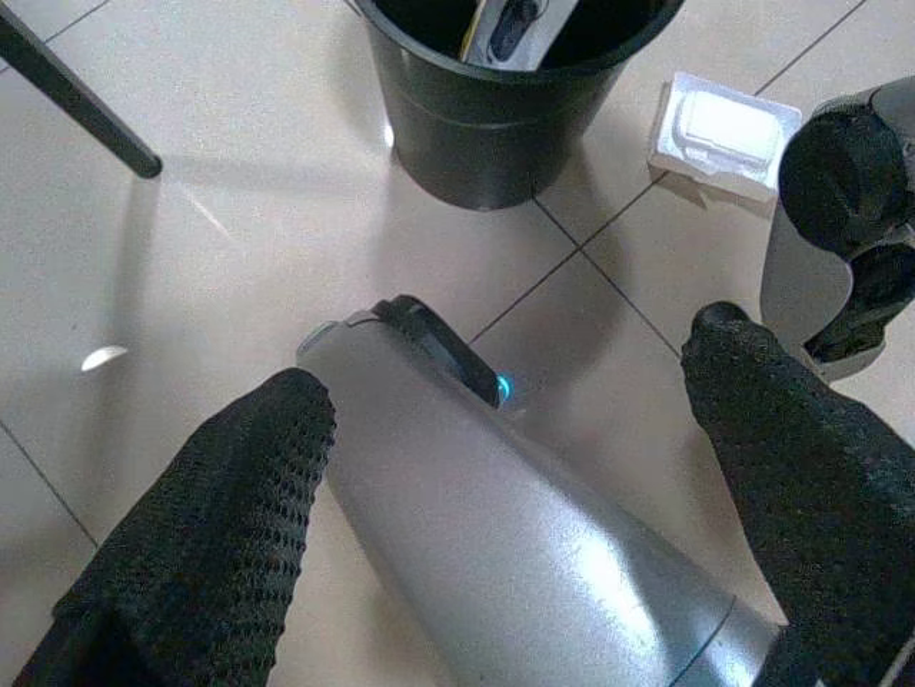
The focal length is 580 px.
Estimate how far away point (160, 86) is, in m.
0.619
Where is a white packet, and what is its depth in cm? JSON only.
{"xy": [722, 129], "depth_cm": 64.1}
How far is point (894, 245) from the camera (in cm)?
33.6
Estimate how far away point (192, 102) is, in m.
0.619
